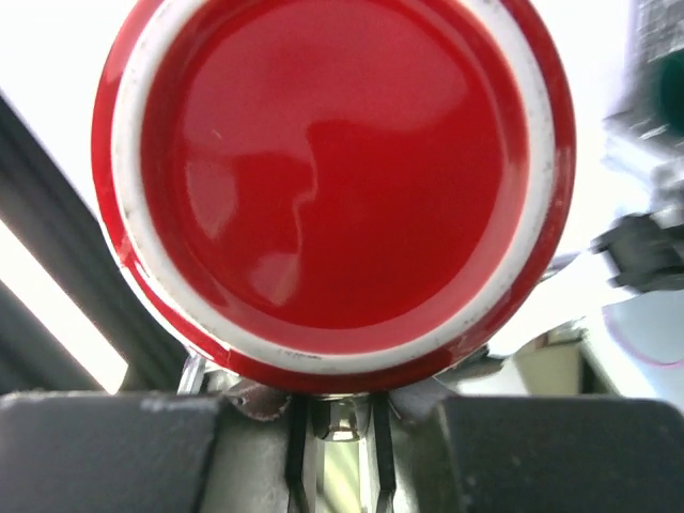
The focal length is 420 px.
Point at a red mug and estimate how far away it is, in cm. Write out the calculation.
Location: (333, 179)
Edge pixels: (97, 196), (570, 196)
Apparent size = 570 - 97 = 473 px
Physical size ≈ 8.3 cm
Distance = focal length · physical size / apparent size = 420 · 8.3 / 473 = 7.4 cm
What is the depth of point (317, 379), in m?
0.074
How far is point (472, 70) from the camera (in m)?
0.073
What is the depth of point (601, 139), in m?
0.728
